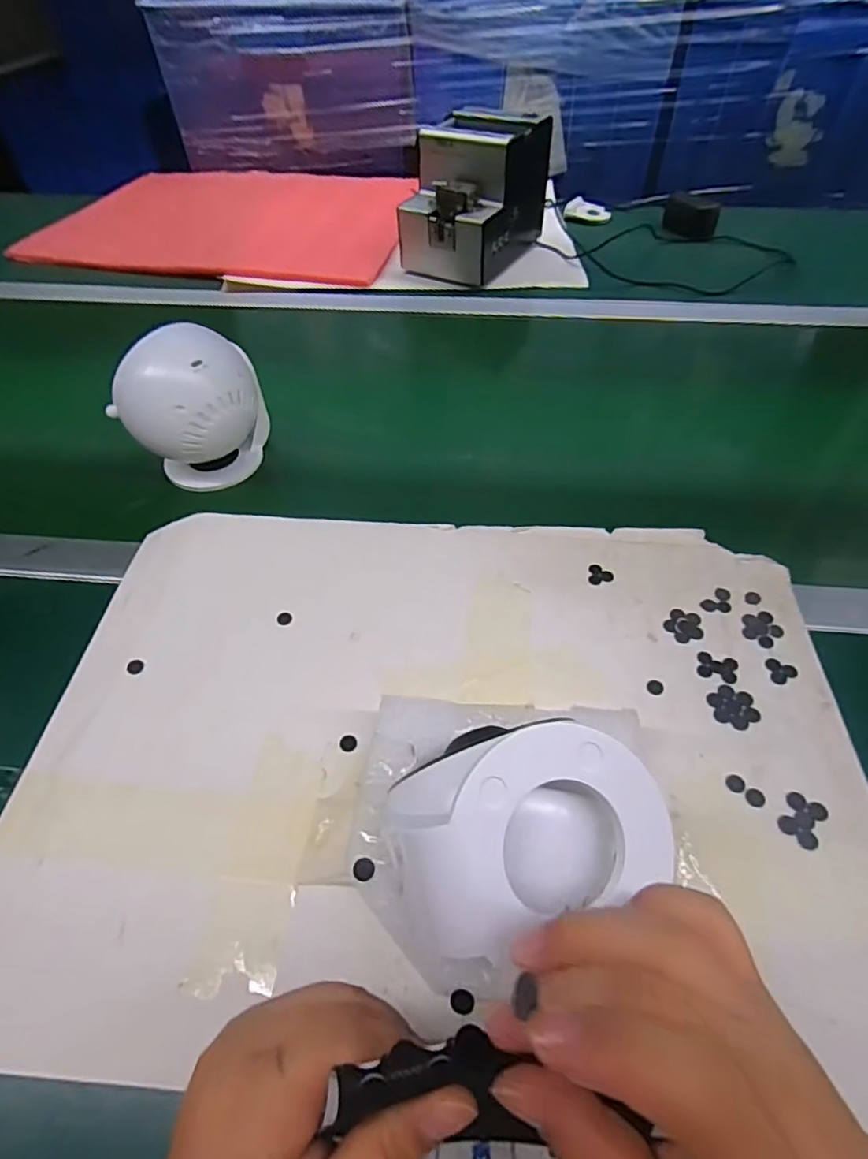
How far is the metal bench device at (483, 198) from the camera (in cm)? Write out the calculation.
Edges: (474, 110), (474, 288)
Actual size ≈ 23.3 cm
Apparent size = 288 − 110 = 178 px
Focal length ≈ 570 px
Distance from the camera = focal length × actual size / apparent size = 570 × 23.3 / 178 = 74.6 cm
